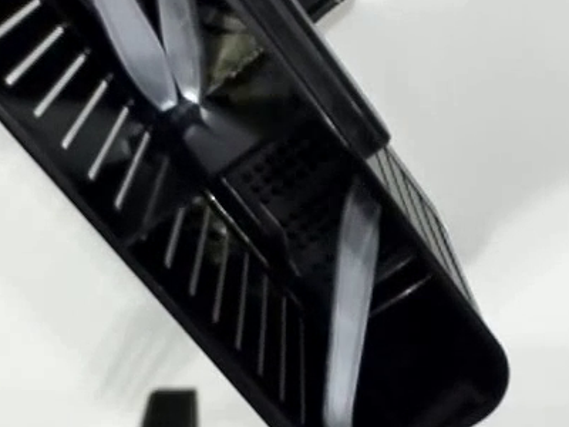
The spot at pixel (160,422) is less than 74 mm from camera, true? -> No
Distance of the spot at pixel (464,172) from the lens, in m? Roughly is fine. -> Approximately 0.37 m
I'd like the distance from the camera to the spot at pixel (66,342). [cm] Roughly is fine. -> Approximately 38 cm
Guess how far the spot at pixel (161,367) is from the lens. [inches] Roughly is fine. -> Approximately 15 in
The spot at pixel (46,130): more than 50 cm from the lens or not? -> No
